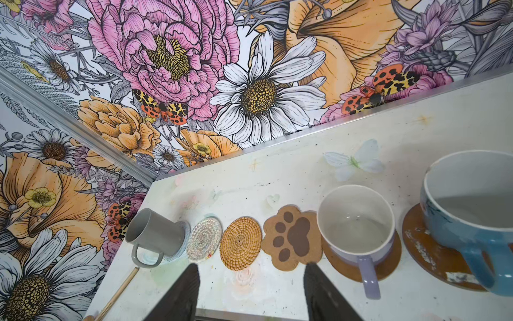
Would moving the gripper 40 cm in its pointing direction leave it still before the lavender mug seen at column 355, row 214? Answer: No
How far is the cork-like paw coaster seen at column 291, row 242 from my fingertips (cm)? Answer: About 26.9 cm
right of the claw: the light blue cup? Answer: Yes
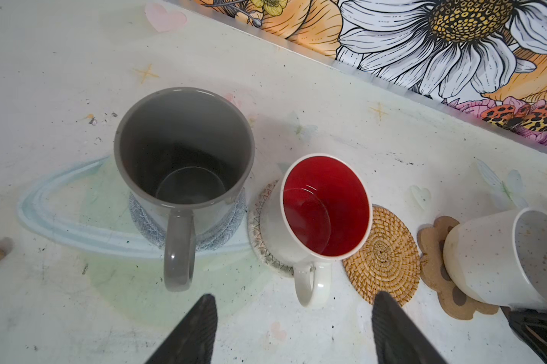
Would moving the gripper 30 cm in its pointing direction leave it still before the rattan coaster seen at column 383, row 267? Answer: No
How far is the white speckled cup from my fingertips (cm)? Answer: About 25.6 cm
right of the claw: the rattan coaster seen at column 383, row 267? Answer: Yes
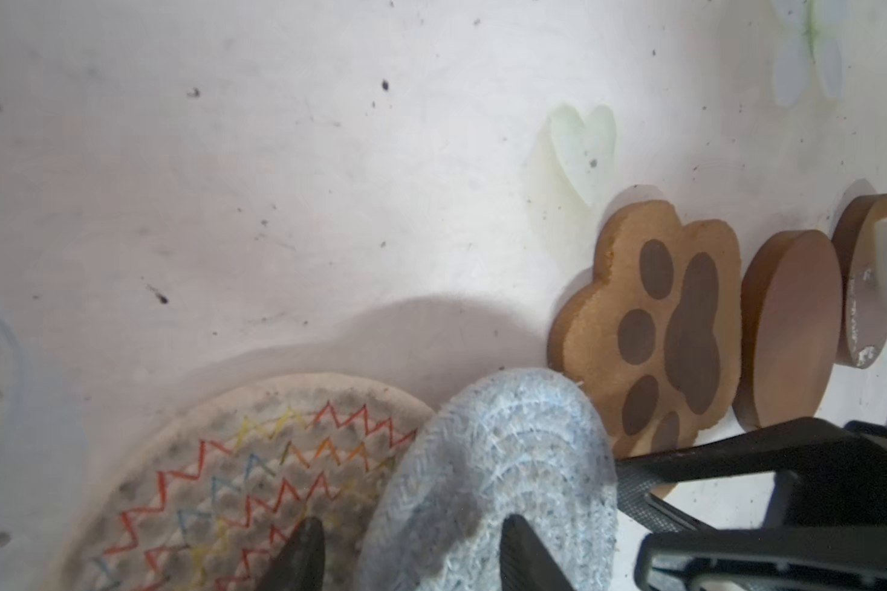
Would moving the gripper 40 cm in its pointing direction leave it still before the plain wooden disc seen at column 867, row 317? Answer: No
right of the claw: the plain wooden disc seen at column 867, row 317? Answer: Yes
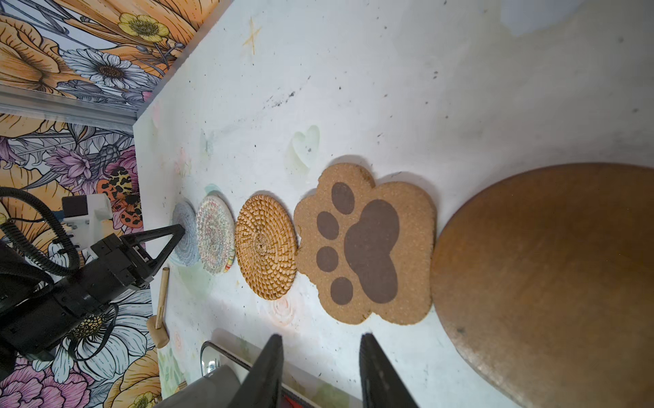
Would moving the gripper 4 cm in its pointing direction leave it still before the paw coaster seen at column 366, row 227? Answer: Yes
right of the claw: the paw coaster seen at column 366, row 227? Answer: Yes
